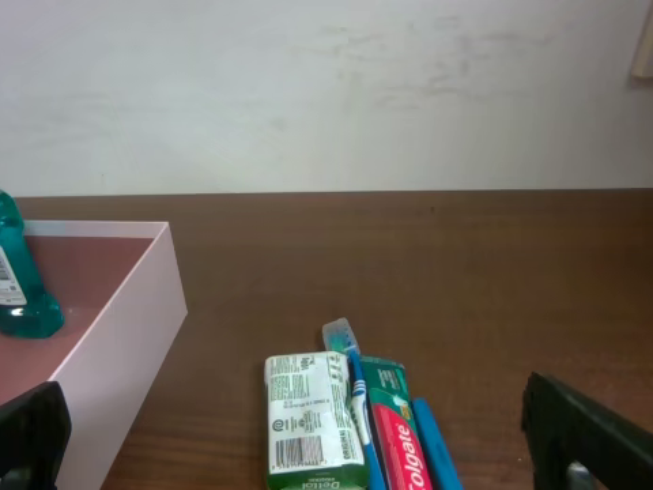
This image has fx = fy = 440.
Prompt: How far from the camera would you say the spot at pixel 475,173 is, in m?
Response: About 0.621 m.

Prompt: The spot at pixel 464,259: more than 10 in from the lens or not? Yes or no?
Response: yes

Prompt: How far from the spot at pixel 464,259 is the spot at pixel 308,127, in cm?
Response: I'd say 26.5 cm.

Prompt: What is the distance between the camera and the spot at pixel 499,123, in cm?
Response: Approximately 58.6 cm.

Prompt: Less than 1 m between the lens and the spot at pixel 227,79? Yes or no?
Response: yes

